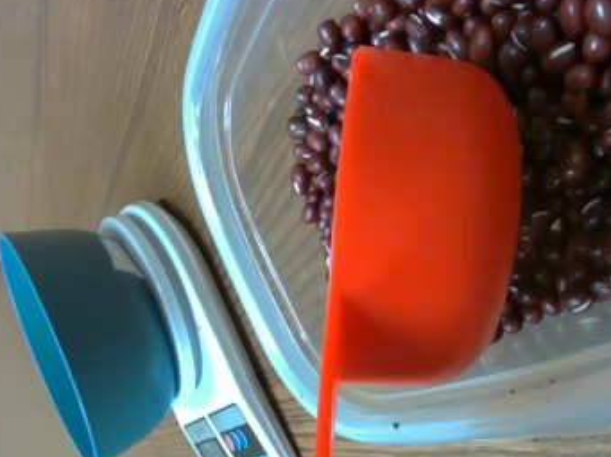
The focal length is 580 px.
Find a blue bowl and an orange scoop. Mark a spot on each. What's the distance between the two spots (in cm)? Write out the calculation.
Blue bowl: at (92, 327), depth ≈ 32.6 cm
Orange scoop: at (427, 201), depth ≈ 9.4 cm
Gap across the image ≈ 15.6 cm
Depth gap = 32.6 - 9.4 = 23.2 cm
Total distance = √(gap across the image² + depth gap²) = √(15.6² + 23.2²) = 28.0 cm
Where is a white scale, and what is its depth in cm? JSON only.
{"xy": [224, 414], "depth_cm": 38.8}
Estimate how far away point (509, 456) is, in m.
0.217
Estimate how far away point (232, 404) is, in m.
0.371
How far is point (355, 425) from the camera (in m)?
0.149
